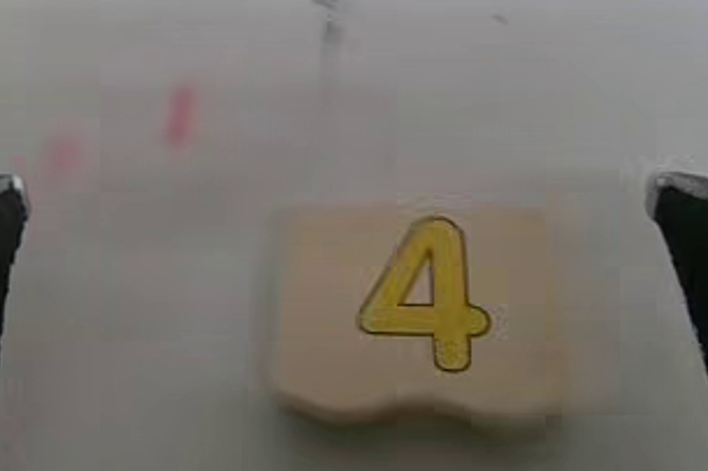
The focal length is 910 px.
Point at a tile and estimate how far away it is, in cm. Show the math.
Pixel: (412, 312)
Edges: (279, 314), (555, 314)
Size in the image = 555 - 279 = 276 px
Physical size ≈ 3.3 cm
Depth = focal length × physical size / size in the image = 910 × 3.3 / 276 = 10.9 cm
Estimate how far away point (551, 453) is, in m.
0.098
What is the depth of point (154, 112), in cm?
13.4
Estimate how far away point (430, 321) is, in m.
0.109
